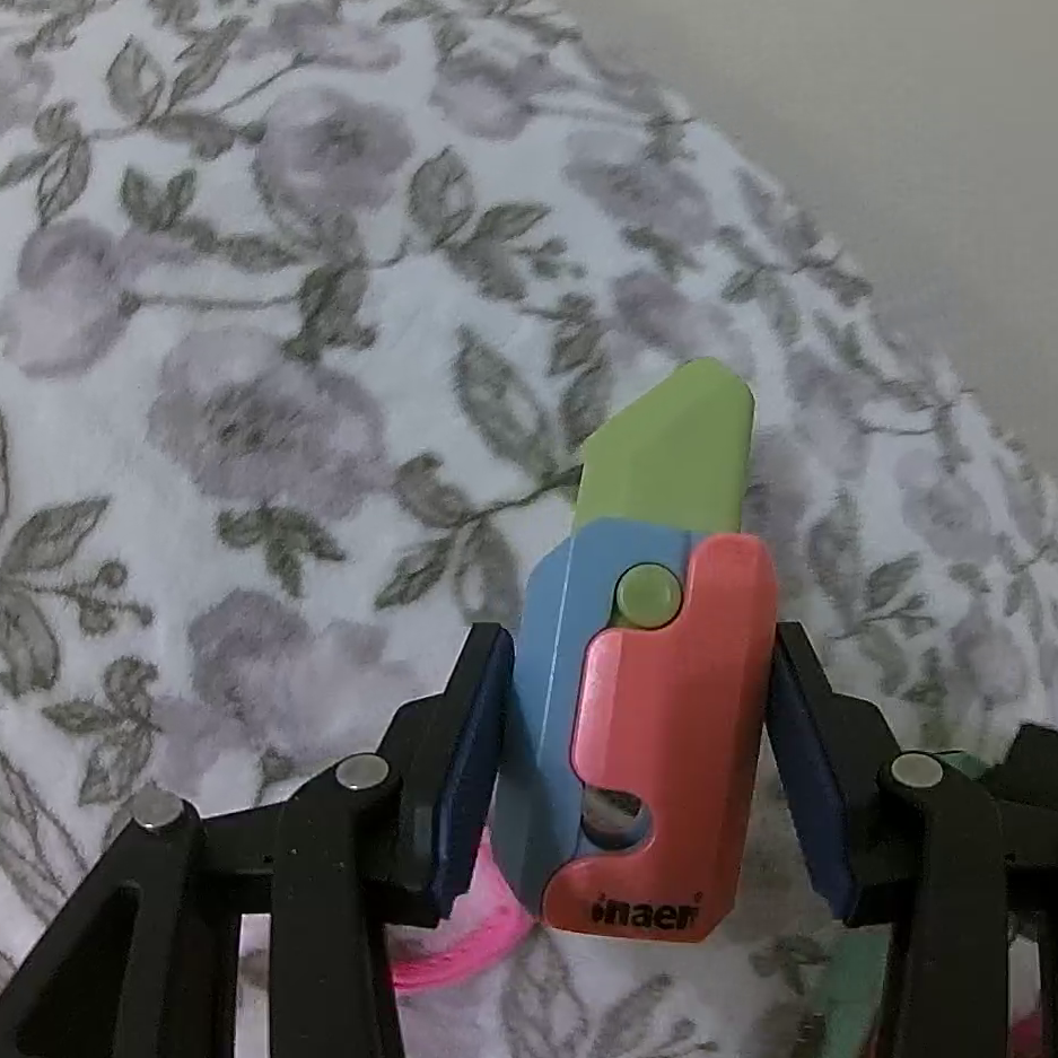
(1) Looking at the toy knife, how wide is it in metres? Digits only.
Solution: 0.040
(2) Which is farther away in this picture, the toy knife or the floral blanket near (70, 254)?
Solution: floral blanket
